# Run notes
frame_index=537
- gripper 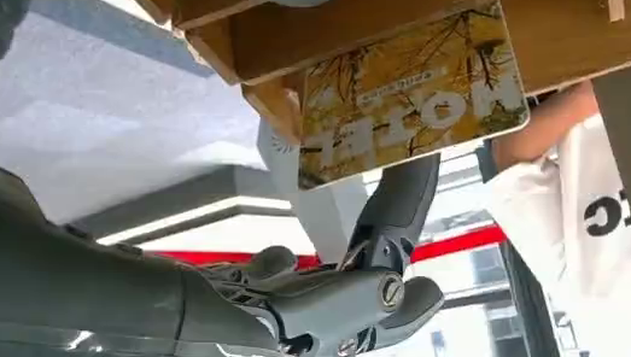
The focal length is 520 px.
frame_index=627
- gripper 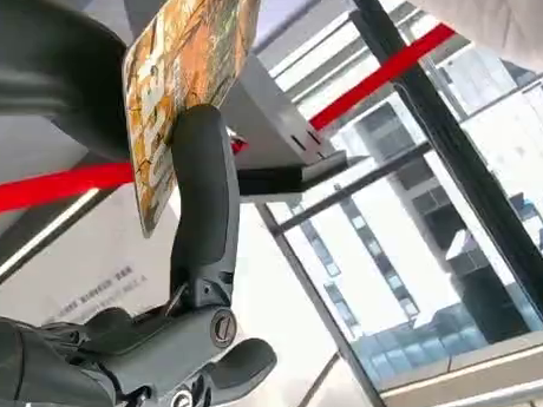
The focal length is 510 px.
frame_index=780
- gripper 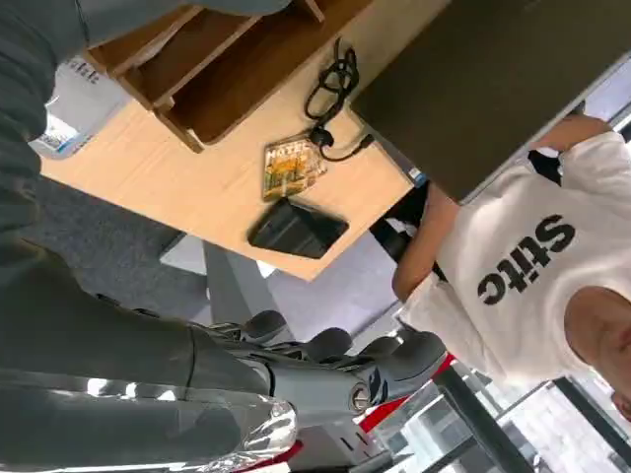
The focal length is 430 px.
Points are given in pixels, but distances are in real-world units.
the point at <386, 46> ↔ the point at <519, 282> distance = 2ft
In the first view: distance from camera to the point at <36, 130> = 7ft
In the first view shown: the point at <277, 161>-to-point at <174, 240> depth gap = 6ft
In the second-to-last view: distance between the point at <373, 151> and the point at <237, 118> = 8ft
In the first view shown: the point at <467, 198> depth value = 12ft
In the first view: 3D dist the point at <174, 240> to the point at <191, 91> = 5ft
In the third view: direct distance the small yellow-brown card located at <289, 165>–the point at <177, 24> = 1ft
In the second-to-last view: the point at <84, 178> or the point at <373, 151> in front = The point at <84, 178>
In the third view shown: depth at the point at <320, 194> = 2ft
